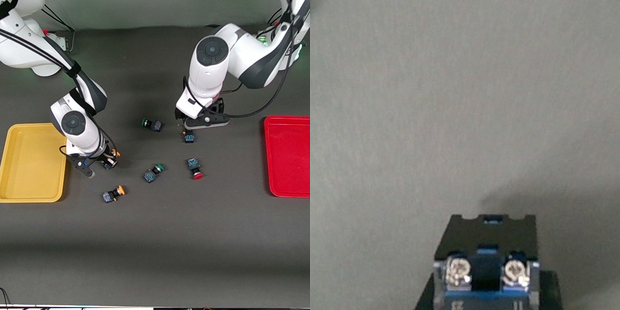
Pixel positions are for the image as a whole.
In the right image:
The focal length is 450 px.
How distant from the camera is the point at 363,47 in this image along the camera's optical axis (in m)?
0.162

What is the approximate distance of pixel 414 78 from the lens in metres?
0.162

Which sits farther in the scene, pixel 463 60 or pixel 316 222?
pixel 316 222

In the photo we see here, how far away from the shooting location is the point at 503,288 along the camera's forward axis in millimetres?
120

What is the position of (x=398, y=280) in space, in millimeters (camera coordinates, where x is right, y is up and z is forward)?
(-26, -49, 179)

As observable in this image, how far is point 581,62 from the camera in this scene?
153 millimetres

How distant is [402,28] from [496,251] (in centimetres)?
8.5

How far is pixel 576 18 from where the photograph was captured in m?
0.150

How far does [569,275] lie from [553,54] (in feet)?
0.275

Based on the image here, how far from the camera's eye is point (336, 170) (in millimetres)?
173

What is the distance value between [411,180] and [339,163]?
27 mm

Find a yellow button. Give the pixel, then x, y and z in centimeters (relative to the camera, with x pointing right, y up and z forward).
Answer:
[488, 289], at (0.7, -3.6, 12.0)

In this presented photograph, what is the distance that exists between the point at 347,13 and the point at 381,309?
11.3cm

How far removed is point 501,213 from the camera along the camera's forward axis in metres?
0.168

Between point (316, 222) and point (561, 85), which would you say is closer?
point (561, 85)

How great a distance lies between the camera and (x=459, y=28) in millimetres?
156

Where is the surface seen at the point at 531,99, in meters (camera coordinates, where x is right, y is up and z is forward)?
(0.024, 0.020, 0.158)
